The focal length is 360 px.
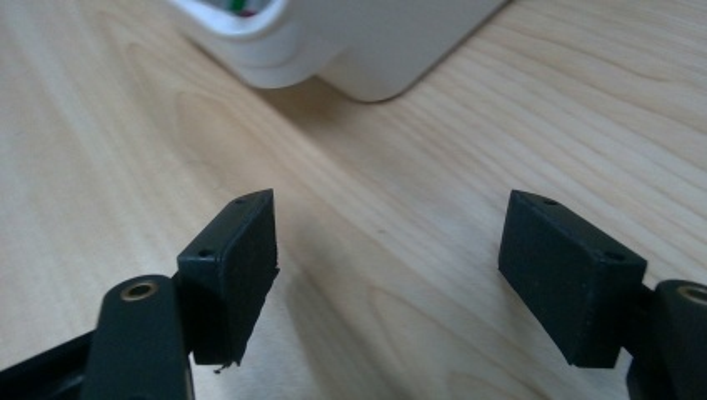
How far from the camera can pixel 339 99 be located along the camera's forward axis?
0.15 metres

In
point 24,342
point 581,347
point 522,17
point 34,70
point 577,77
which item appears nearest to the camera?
point 581,347

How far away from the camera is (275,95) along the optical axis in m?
0.16

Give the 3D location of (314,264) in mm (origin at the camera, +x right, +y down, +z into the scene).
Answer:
(-12, 20, 113)

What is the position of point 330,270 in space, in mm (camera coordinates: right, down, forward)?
(-7, 22, 111)

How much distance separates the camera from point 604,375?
3.41 inches

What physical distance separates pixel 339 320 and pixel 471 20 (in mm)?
127

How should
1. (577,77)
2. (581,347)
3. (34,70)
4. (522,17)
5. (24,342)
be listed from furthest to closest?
(34,70) → (522,17) → (577,77) → (24,342) → (581,347)

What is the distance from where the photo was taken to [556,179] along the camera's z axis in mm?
117

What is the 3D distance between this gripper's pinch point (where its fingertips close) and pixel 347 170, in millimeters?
27

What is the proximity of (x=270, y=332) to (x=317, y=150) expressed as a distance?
0.217ft

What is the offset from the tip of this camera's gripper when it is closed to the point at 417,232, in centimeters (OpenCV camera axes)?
(1.2, 0.4, 0.2)

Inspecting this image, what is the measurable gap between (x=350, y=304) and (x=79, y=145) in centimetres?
14.1

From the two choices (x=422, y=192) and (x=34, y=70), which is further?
(x=34, y=70)

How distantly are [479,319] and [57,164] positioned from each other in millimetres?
177

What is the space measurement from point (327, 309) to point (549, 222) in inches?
2.49

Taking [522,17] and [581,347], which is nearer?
[581,347]

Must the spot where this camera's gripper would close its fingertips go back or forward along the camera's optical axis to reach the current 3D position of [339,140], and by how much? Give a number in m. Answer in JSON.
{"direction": "forward", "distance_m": 0.025}

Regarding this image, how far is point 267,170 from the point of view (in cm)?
13.5

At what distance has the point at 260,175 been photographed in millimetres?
134

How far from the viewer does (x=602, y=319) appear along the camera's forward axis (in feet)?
0.21

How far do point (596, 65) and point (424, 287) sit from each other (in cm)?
11.2

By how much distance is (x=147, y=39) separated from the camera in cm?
19.4

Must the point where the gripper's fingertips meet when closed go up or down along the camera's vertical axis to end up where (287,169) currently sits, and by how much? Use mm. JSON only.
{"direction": "up", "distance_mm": 18}

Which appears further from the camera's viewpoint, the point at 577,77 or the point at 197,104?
the point at 197,104

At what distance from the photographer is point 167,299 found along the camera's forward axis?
60mm

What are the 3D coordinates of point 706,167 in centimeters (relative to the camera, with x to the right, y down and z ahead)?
(10.9, -1.0, 11.2)
